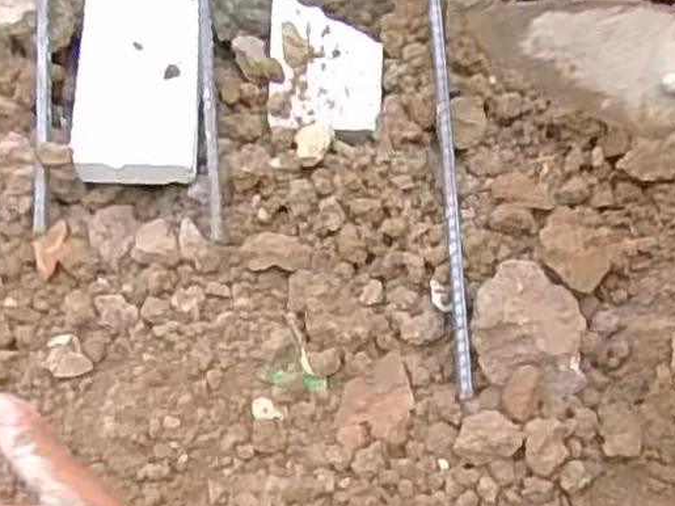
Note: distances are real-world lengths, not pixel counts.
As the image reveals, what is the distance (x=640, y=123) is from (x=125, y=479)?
17.69 inches

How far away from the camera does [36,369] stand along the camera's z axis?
68.4 centimetres

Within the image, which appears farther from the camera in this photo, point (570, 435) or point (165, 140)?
point (165, 140)

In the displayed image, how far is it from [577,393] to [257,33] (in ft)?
1.43

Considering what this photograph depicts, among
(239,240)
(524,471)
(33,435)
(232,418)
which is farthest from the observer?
(239,240)

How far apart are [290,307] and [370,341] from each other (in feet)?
0.24

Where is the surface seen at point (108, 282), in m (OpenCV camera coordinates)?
(-0.193, 0.026, 0.711)

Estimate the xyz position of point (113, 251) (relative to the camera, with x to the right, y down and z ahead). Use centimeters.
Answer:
(-18.8, 0.0, 71.3)

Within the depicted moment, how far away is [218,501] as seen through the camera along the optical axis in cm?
60.7

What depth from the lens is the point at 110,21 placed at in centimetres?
73.4

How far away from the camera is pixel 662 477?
56.6 cm

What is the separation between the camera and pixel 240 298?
69.6 centimetres

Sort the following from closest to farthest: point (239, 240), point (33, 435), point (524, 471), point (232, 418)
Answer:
point (33, 435) < point (524, 471) < point (232, 418) < point (239, 240)

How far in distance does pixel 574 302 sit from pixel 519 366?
3.04 inches

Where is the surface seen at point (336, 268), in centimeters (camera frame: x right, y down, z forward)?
(0.0, 1.4, 69.7)

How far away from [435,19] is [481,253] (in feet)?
0.64

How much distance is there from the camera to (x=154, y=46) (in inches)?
28.58

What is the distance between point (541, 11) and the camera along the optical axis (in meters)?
0.54

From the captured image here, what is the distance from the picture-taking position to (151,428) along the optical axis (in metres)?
0.65

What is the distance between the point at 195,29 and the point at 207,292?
225 millimetres

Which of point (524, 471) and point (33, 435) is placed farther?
point (524, 471)

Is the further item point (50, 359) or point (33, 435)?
point (50, 359)

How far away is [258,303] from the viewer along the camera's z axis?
27.31 inches
